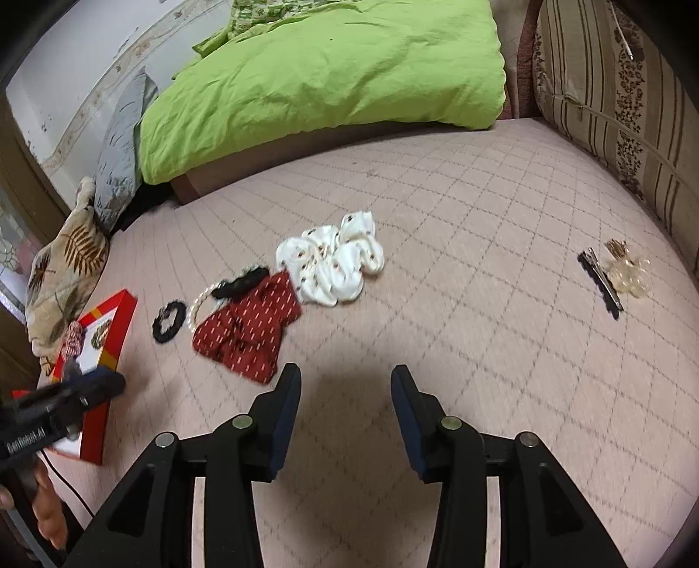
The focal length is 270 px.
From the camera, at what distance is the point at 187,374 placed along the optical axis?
0.220 meters

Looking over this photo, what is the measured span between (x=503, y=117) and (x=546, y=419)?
53.1 cm

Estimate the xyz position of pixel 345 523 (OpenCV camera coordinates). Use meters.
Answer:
(0.000, 0.128, 0.117)

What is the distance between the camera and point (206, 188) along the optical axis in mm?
523

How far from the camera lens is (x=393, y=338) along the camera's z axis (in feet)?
0.601

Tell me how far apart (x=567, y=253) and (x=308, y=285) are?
22.6cm

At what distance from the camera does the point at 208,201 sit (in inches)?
18.36

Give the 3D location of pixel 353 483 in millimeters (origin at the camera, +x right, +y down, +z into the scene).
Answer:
(5, 106, 133)

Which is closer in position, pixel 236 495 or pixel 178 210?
pixel 236 495

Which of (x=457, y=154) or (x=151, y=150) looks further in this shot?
(x=151, y=150)

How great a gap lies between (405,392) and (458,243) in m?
0.164

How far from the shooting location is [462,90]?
0.271 m

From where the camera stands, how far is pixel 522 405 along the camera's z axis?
4.97 inches

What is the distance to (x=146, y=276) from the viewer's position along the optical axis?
371 millimetres

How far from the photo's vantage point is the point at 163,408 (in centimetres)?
20.3

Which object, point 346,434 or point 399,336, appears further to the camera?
point 399,336

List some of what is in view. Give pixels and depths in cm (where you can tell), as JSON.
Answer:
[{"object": "black hair clip", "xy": [600, 284]}, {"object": "striped cushion", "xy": [611, 88]}, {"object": "red scrunchie", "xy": [249, 332], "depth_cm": 19.0}, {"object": "green duvet", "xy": [327, 74], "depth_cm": 28.4}, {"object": "white scrunchie", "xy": [336, 262], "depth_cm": 20.0}, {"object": "clear gold clip", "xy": [626, 271]}]

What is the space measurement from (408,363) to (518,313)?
8.7 cm
